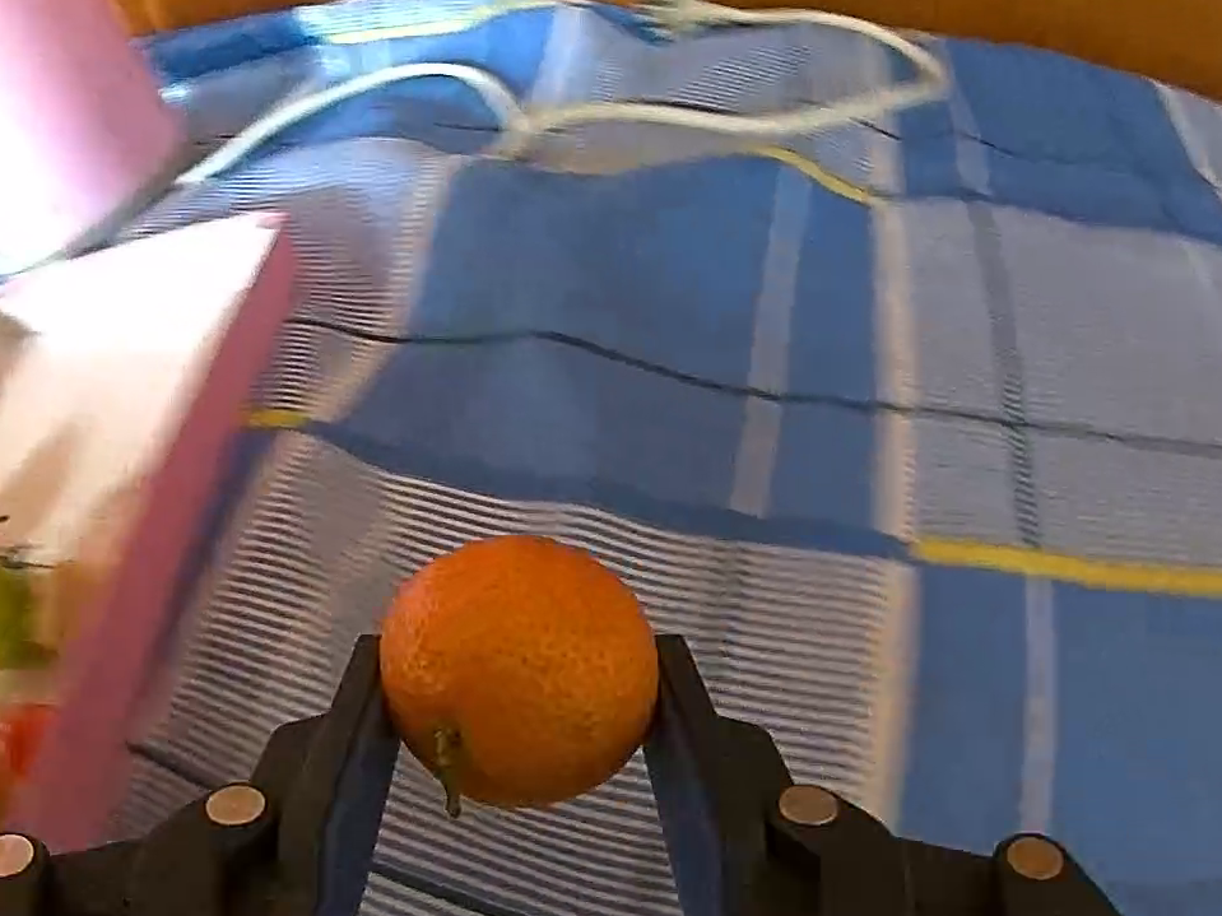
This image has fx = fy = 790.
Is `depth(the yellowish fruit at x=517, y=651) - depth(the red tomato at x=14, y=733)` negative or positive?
Negative.
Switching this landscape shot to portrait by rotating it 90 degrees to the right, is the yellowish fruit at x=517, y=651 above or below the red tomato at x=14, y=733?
Below.
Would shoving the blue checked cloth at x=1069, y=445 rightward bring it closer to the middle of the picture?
No.
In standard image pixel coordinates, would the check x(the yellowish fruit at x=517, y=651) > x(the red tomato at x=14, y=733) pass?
Yes.
